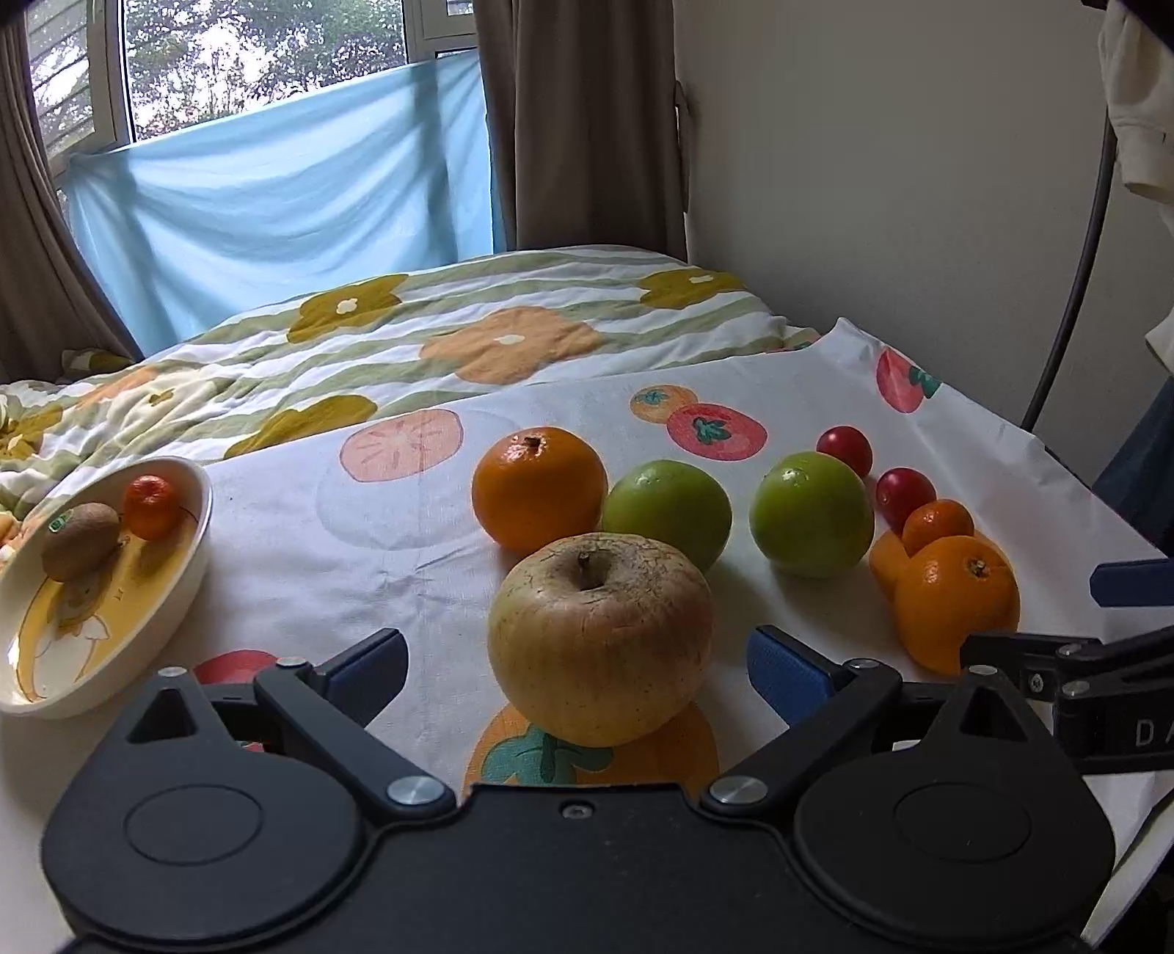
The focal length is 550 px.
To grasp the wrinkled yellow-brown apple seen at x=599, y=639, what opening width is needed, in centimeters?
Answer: 6.3
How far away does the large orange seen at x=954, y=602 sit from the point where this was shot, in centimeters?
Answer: 16.6
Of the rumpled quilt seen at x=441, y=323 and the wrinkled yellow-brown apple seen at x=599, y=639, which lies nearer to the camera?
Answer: wrinkled yellow-brown apple
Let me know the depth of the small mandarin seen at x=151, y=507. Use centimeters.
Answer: 24.4
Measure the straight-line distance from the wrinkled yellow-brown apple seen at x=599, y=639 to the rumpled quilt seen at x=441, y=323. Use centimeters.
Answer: 90.2
